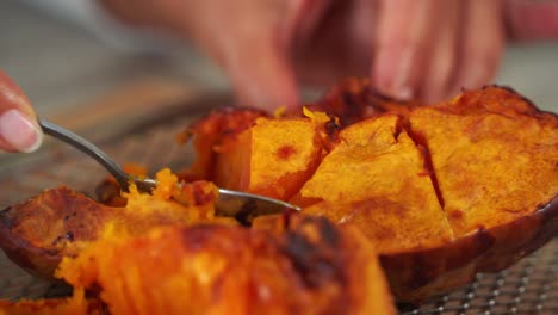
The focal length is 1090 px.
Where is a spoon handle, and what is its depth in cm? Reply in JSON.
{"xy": [86, 149], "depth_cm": 45.7}
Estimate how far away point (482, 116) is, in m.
0.438
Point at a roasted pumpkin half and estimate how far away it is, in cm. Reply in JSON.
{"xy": [407, 177], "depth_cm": 41.0}
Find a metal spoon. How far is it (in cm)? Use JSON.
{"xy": [146, 184], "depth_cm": 43.7}
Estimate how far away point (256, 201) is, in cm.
41.5
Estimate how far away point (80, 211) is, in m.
0.410
